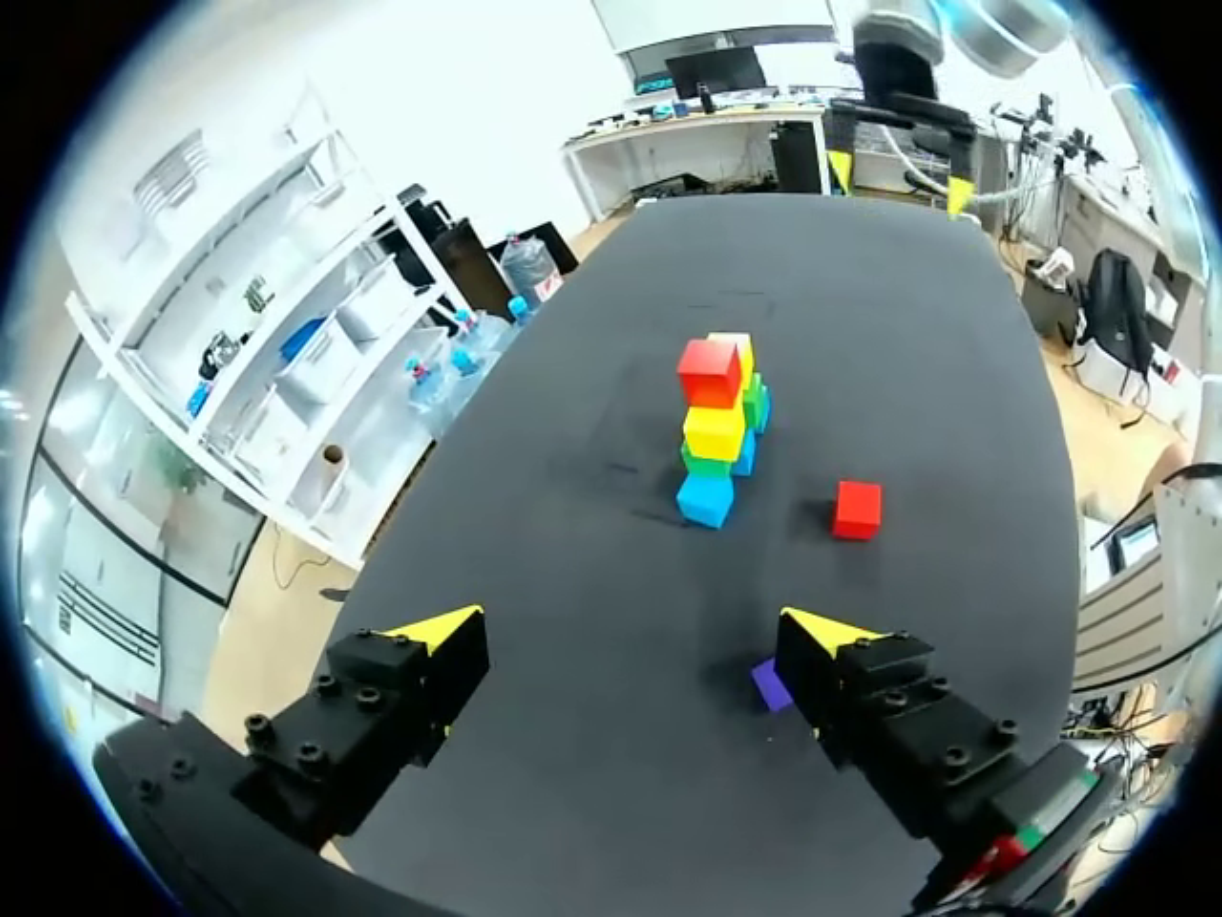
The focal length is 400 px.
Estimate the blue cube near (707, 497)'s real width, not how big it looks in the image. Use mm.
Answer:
About 40 millimeters.
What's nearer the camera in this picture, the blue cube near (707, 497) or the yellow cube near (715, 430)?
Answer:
The yellow cube.
